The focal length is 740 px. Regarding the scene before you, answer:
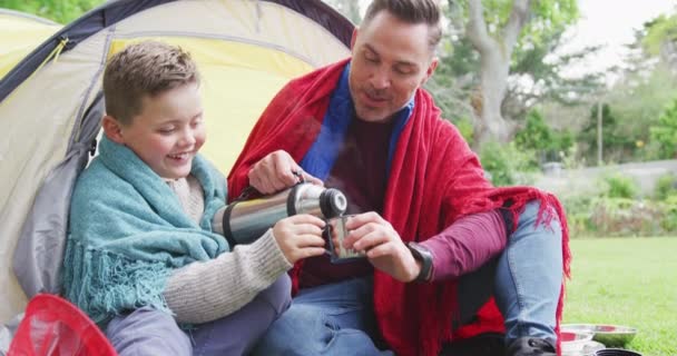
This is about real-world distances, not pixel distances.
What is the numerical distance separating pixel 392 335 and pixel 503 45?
1174cm

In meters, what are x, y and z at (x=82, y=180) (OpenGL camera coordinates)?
(-0.52, -0.01, -1.49)

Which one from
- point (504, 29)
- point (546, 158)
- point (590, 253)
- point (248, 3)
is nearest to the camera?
point (248, 3)

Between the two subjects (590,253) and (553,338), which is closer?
(553,338)

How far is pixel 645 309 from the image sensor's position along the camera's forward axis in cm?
351

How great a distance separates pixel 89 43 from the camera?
6.15 feet

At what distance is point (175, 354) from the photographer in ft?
4.07

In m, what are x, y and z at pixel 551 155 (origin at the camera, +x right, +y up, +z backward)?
(4.56, 0.49, -15.75)

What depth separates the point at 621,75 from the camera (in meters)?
17.8

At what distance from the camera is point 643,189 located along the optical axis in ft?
31.6

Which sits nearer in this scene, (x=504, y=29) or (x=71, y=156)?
(x=71, y=156)

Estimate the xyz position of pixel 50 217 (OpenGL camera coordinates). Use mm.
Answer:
(-582, -80, -1487)

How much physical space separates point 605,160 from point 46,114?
14906 mm

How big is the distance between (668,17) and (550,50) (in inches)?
106

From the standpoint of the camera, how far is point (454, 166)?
1749mm

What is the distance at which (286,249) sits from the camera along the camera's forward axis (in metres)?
1.32

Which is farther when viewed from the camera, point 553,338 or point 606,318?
point 606,318

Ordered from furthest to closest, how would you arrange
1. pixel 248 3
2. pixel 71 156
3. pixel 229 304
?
pixel 248 3, pixel 71 156, pixel 229 304

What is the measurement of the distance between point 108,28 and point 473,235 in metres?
1.10

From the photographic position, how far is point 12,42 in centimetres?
223

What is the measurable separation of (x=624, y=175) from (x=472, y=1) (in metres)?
4.24

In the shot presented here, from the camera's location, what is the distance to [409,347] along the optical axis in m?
1.71

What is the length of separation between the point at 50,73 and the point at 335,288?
0.86m
